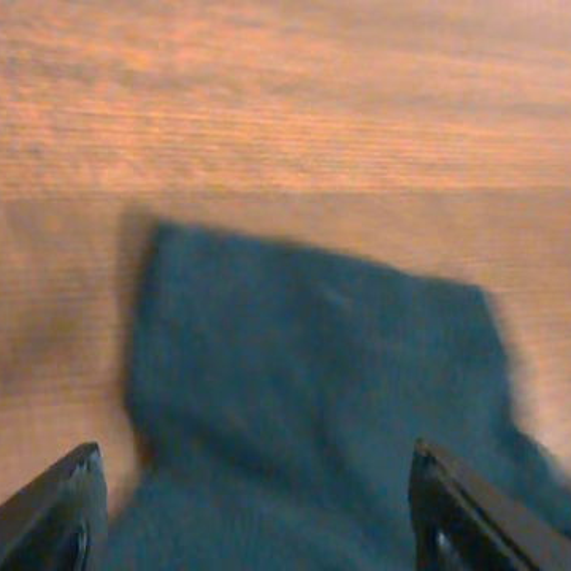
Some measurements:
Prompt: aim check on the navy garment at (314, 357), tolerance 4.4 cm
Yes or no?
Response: Yes.

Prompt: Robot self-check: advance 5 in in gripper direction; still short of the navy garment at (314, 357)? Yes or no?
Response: No.

